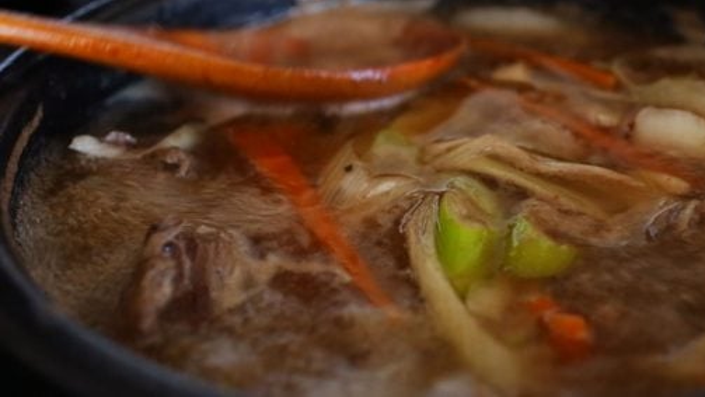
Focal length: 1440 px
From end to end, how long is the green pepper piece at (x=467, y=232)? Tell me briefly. I make the green pepper piece at (x=467, y=232) about 2.6 cm.
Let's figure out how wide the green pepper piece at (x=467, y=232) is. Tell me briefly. Close to 1.4 cm.
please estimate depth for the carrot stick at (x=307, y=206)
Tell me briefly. It's 35.3 cm away.
